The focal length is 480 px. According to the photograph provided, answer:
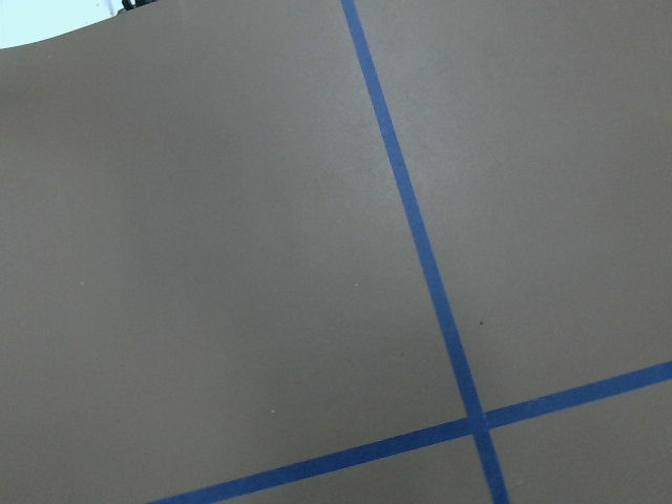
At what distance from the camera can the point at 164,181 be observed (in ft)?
1.237

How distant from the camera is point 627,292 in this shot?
12.08 inches

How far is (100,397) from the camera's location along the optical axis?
33.6cm

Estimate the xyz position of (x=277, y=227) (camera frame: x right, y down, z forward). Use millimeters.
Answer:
(-43, -17, 353)

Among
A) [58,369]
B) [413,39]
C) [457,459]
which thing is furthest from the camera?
[413,39]

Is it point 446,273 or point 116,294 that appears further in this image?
point 116,294

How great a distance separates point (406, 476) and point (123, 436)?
0.190 meters

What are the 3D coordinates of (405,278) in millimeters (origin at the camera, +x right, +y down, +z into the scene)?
(47, 19, 329)

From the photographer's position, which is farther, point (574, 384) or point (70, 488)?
point (70, 488)

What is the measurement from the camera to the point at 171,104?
39.6cm

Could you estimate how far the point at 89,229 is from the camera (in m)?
0.374

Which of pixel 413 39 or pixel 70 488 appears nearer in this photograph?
pixel 70 488

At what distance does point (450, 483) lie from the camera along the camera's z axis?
0.291 m

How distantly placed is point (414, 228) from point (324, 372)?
0.116 meters

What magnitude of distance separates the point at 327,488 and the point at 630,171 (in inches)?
11.37

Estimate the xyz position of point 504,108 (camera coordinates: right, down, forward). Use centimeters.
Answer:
(12.3, -10.3, 35.4)

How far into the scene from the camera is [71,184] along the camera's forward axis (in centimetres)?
38.8

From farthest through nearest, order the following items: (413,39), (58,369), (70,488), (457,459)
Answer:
(413,39), (58,369), (70,488), (457,459)

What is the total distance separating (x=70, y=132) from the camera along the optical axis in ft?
1.319

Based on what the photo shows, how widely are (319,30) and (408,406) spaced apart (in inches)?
11.74

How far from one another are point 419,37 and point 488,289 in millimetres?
206

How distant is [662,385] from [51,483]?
39.6 centimetres

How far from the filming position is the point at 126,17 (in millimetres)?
428
